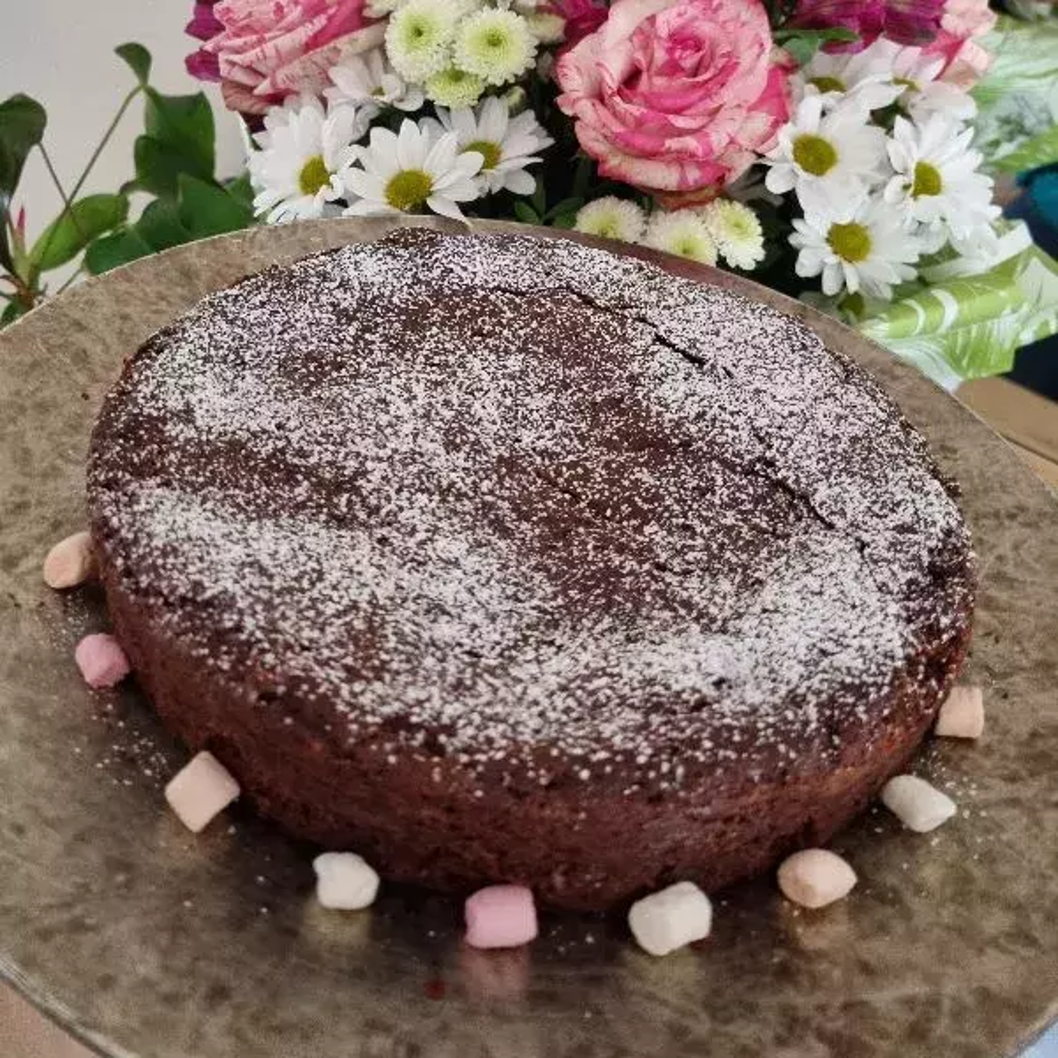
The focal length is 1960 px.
Input: Need the closer of the green leaf near (78, 230) and the pink marshmallow near (201, 790) to the camera.
a. the green leaf
b. the pink marshmallow
Output: b
Input: Looking at the picture, what's the actual width of the round cake near (526, 561)?
a. 68 inches
b. 17 inches
c. 8 inches
d. 34 inches
Output: c
Input: Between the round cake near (526, 561) and the marshmallow near (670, 917), how far is it?
a. 4 inches
b. 13 inches
c. 7 inches
Output: a
Input: Is the marshmallow near (670, 917) more than 1 inch wide, edge to edge?
a. No
b. Yes
Output: a
